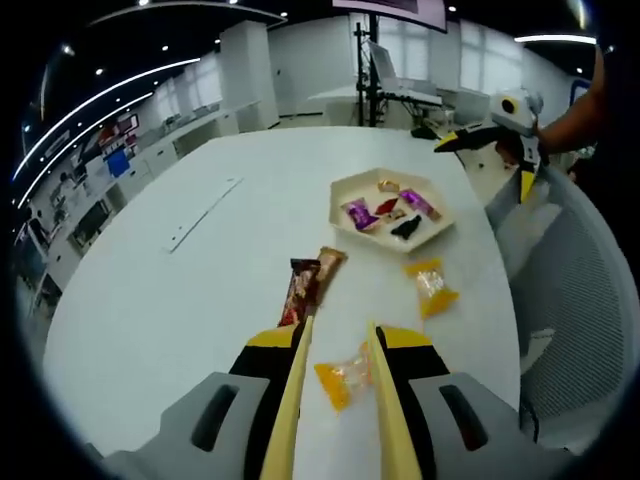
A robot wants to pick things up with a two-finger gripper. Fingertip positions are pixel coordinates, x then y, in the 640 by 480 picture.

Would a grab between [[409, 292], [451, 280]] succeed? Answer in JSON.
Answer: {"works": true}

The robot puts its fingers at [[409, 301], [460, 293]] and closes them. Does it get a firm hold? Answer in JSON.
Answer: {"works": true}

